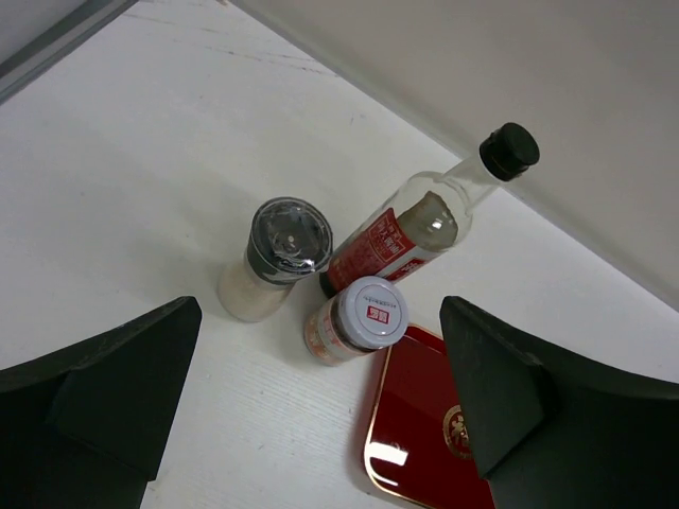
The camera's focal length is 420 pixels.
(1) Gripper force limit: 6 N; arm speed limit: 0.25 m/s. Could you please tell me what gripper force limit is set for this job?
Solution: The gripper force limit is 6 N.
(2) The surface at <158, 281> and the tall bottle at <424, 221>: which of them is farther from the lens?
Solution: surface at <158, 281>
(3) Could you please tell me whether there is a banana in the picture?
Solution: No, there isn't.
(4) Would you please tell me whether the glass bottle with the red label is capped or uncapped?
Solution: It is capped.
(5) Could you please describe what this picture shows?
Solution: A gripper's two dark fingers frame a white surface holding a clear glass bottle with a red label, a clear-topped shaker, a small jar with a pale lid, and a shiny dark red tray with a gold emblem.
